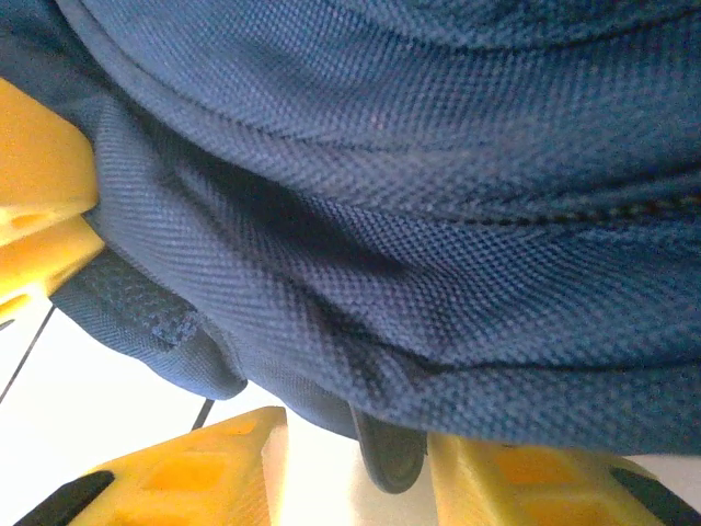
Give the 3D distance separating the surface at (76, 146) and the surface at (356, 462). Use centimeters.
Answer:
9.4
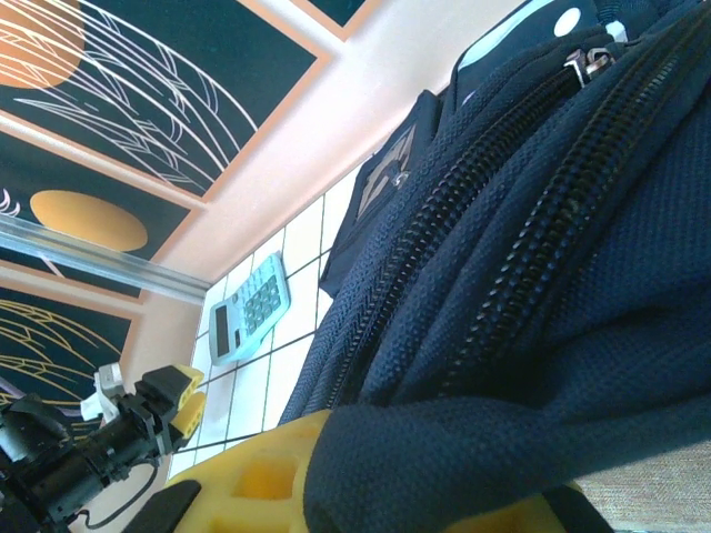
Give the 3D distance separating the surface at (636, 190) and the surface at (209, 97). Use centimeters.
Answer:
52.0
